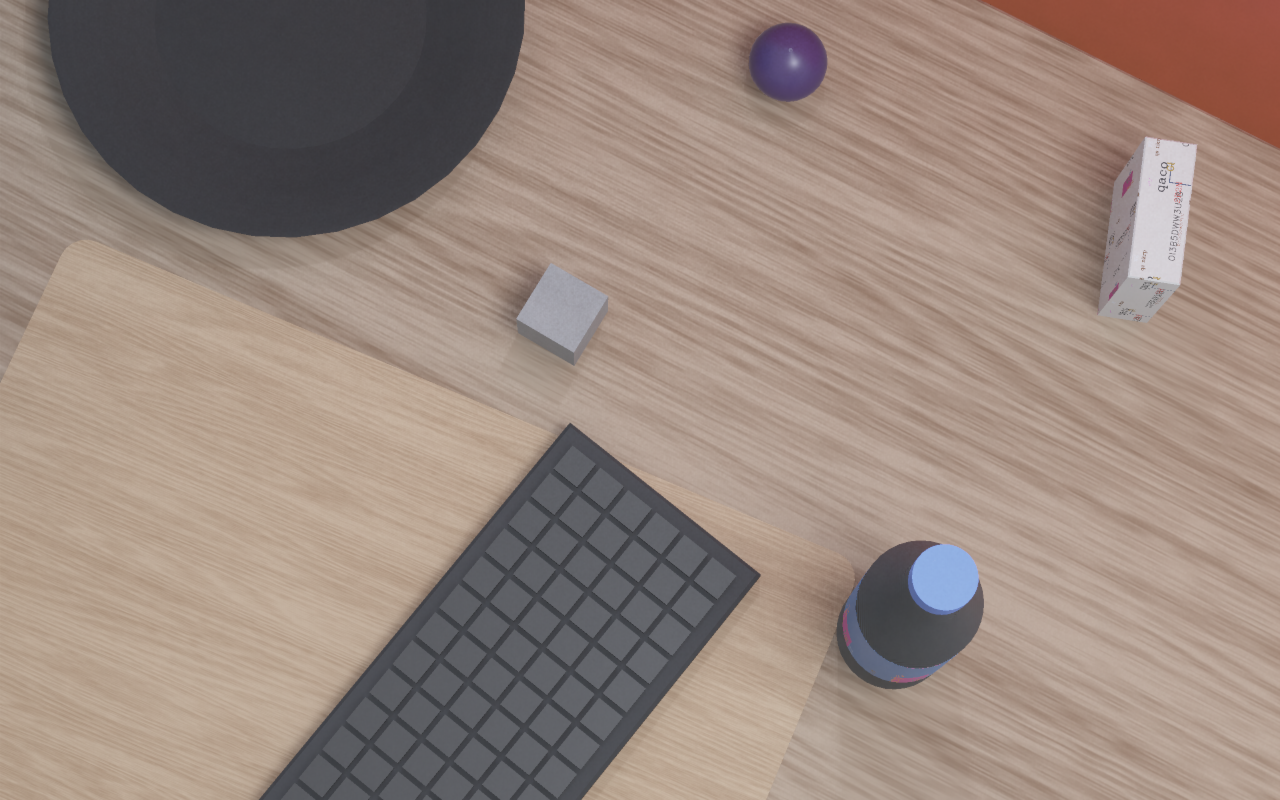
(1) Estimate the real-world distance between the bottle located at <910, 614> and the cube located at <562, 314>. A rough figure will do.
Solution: 1 ft.
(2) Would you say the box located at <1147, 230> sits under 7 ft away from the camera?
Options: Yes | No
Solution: Yes
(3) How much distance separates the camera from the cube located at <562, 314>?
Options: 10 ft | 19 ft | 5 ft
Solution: 5 ft
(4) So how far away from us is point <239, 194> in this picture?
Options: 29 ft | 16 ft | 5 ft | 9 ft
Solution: 5 ft
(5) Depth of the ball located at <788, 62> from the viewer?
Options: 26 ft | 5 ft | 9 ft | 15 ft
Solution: 5 ft
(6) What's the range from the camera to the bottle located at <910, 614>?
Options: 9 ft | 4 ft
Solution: 4 ft
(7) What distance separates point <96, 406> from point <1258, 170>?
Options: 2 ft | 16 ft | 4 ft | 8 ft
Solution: 2 ft
